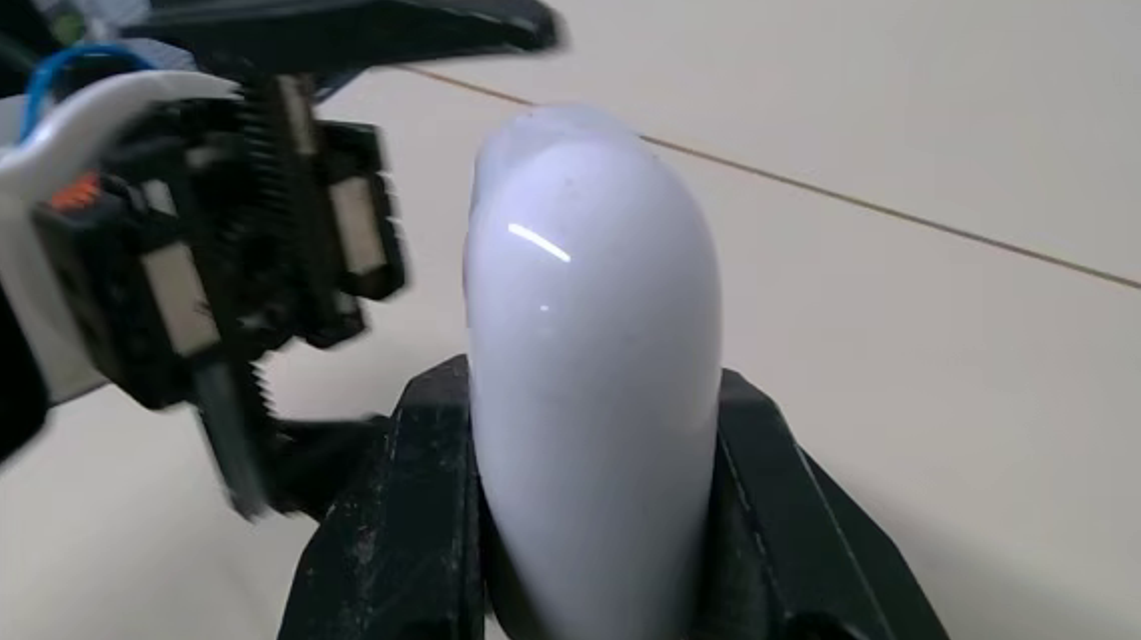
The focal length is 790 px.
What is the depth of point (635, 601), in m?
0.07
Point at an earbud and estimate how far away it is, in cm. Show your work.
Location: (591, 267)
Edges: (471, 391), (717, 391)
Size in pixels = 717 − 471 = 246 px
Actual size ≈ 2.0 cm
Depth = focal length × actual size ÷ size in pixels = 790 × 2.0 ÷ 246 = 6.4 cm
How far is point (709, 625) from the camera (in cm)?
6.8
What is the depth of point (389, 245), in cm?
16.2
